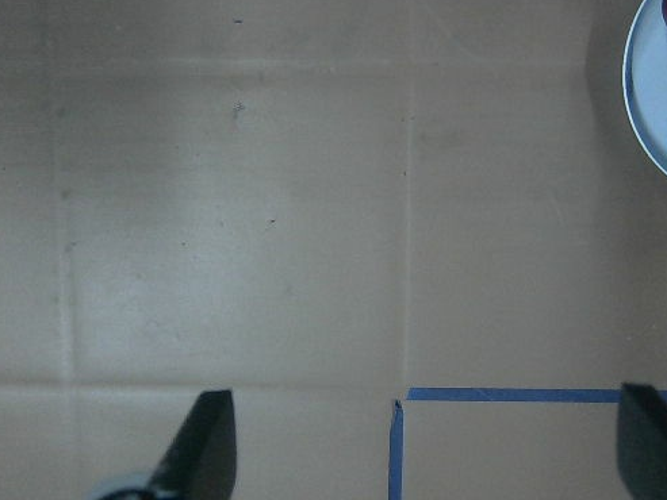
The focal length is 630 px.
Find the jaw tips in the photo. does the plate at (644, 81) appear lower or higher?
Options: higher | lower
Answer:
higher
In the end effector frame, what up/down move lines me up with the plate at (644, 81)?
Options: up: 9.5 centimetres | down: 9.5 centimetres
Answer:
up: 9.5 centimetres
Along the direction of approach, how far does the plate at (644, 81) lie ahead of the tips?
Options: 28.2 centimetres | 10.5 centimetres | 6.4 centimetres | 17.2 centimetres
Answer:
28.2 centimetres
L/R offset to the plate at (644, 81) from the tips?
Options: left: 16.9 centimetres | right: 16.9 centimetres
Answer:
right: 16.9 centimetres
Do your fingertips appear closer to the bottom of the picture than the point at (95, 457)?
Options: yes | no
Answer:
no
